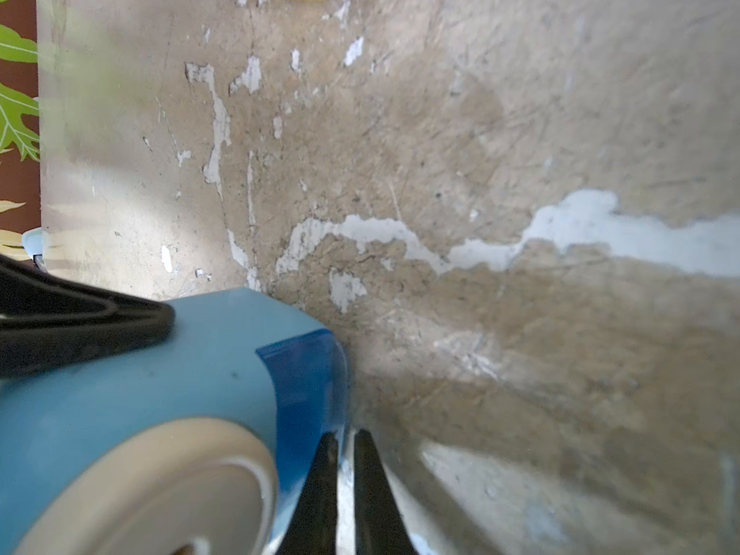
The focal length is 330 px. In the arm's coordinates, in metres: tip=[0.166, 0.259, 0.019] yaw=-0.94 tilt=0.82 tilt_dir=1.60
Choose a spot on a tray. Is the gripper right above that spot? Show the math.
Tray: at (304, 372)
Where the gripper would land: (343, 449)
Error right in the picture: about -0.007 m
Error up in the picture: about 0.023 m
Picture right, in the arm's axes = (cos(yaw), sin(yaw)) = (cos(-0.94), sin(-0.94)) = (0.590, -0.808)
Picture up, in the arm's axes = (-sin(yaw), cos(yaw)) = (0.808, 0.590)
Move = error right * picture right + error up * picture up = -0.007 * (0.590, -0.808) + 0.023 * (0.808, 0.590) = (0.014, 0.019) m
New position = tip + move = (0.166, 0.259) + (0.014, 0.019) = (0.180, 0.278) m
Distance to move = sqrt(0.014^2 + 0.019^2) = 0.024 m
Lined up (within 0.02 m)? 0.024 >= 0.02, so no
